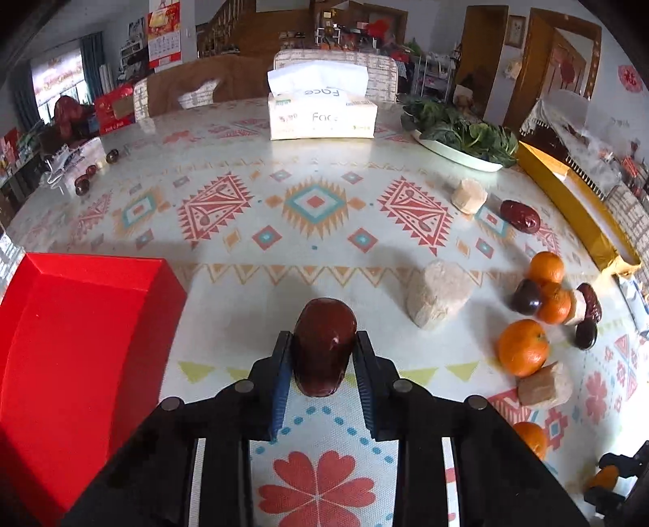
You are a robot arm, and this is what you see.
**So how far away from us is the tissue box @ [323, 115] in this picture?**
10.4 in

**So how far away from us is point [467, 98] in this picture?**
93.4 in

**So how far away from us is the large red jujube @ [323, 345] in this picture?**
4.1 in

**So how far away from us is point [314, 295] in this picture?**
5.9 in

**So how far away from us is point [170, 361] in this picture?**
4.6 in

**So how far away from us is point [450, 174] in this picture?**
10.5 in

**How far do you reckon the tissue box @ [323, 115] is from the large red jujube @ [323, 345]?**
10.9 in

